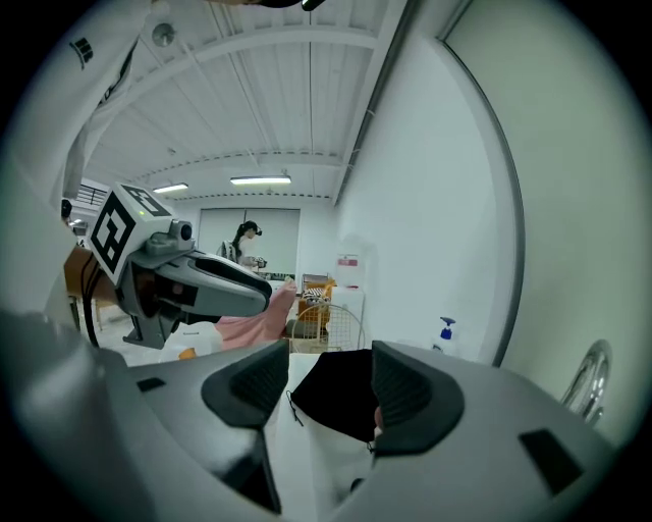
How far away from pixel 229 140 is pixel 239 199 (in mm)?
2191

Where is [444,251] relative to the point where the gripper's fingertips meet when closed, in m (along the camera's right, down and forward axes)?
(0.438, -0.107, 0.374)

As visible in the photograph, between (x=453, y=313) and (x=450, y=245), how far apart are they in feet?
0.766

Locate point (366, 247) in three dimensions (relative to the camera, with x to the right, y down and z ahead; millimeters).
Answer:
(362, -172, 1376)

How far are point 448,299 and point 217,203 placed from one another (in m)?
5.209

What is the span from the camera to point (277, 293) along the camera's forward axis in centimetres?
144.7

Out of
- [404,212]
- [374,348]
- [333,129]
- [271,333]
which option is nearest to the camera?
[374,348]

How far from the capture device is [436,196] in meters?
0.518

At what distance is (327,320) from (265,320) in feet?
2.191

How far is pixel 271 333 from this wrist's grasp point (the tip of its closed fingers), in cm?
130.3

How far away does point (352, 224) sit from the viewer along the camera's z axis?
6.760 feet

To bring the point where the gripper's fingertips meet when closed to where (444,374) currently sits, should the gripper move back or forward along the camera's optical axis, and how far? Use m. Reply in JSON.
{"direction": "back", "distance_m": 0.065}

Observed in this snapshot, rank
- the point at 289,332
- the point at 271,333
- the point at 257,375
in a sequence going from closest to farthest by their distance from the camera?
1. the point at 257,375
2. the point at 271,333
3. the point at 289,332

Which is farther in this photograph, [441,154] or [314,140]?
[314,140]

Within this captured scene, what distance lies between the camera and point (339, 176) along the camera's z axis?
2589 millimetres

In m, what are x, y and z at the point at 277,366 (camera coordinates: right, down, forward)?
(-0.029, 0.059, 0.079)

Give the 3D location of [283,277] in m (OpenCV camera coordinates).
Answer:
(-1.165, 0.319, 4.068)

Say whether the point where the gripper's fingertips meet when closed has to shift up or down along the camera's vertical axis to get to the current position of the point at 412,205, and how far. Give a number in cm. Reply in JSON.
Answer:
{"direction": "up", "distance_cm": 36.7}

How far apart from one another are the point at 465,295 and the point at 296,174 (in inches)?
132.00

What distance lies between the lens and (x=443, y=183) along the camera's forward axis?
1.542ft

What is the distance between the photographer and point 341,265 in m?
1.394

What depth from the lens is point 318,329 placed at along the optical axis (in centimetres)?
133.2

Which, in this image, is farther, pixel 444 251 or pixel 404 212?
pixel 404 212

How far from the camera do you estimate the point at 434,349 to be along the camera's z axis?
1.198ft

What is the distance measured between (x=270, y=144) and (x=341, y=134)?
1.132 meters

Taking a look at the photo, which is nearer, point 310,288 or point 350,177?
point 350,177

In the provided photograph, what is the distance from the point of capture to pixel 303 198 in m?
3.910
